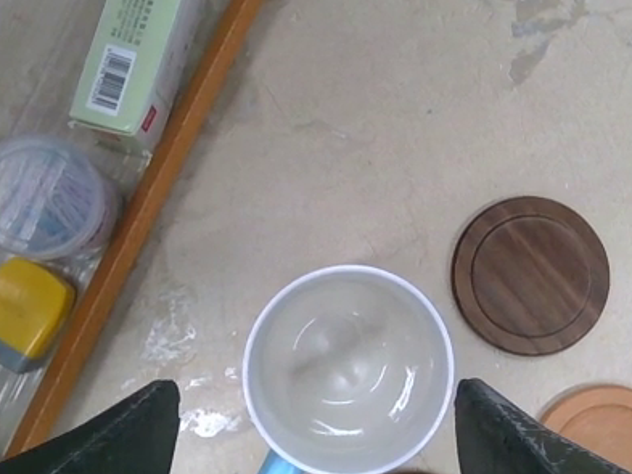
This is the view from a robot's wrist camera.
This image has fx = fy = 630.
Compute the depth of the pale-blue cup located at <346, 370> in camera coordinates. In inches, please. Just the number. 13.1
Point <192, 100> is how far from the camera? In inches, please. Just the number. 13.4
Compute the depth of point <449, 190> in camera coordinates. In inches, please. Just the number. 14.1
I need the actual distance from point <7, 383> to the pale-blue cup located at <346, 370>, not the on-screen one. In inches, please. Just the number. 7.4
